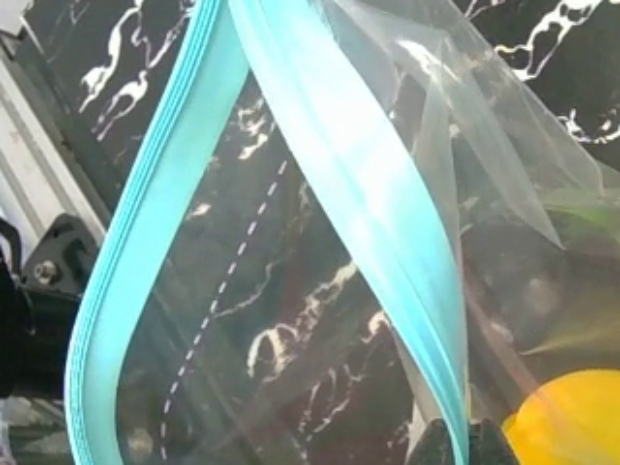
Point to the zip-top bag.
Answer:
(291,338)

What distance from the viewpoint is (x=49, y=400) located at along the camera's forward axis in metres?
0.495

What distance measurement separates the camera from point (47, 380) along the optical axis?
48.0 centimetres

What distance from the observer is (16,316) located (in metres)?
0.452

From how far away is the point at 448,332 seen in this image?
11.1 cm

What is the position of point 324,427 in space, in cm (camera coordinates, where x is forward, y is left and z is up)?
(39.9, -0.7, -9.3)

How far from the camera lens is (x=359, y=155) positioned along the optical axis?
118 millimetres

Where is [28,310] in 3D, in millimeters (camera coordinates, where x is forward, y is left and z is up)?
(464, 142, -42)

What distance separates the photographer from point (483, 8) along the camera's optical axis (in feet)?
1.333

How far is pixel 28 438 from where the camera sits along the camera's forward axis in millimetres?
561

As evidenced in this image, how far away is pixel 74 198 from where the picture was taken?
0.594m
